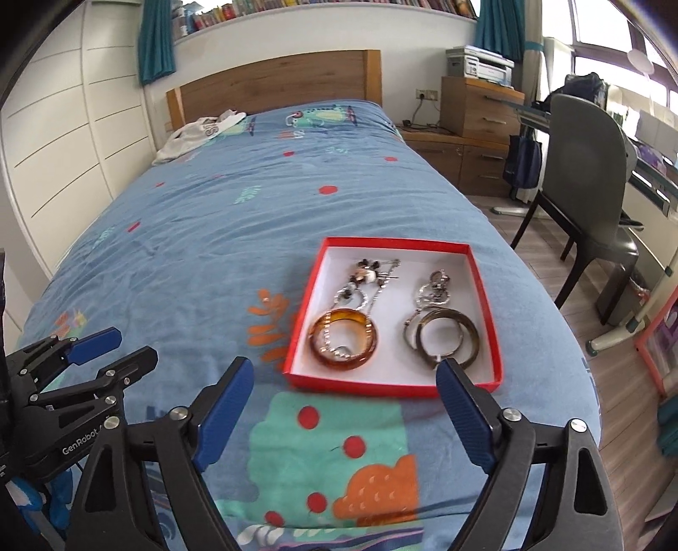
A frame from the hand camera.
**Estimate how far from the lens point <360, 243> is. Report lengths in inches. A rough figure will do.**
14 inches

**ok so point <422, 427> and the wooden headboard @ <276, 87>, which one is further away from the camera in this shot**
the wooden headboard @ <276, 87>

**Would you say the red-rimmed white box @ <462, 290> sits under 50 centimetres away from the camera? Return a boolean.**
true

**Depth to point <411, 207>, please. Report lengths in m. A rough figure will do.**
0.48 metres

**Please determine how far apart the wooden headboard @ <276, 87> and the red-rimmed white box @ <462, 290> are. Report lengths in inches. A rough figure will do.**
71 inches

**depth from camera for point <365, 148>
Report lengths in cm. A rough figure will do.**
83 centimetres

